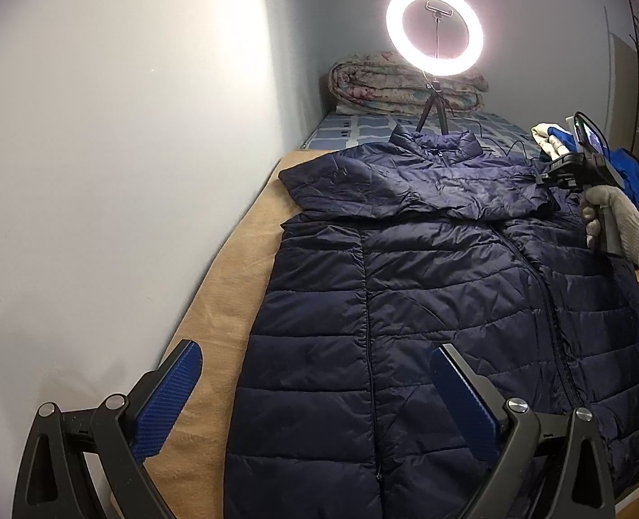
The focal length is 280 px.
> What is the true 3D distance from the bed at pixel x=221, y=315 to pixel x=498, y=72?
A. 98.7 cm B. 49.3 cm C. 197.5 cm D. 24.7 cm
C
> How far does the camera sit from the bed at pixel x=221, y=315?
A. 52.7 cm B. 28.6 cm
B
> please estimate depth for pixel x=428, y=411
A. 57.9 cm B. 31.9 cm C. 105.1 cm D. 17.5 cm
D
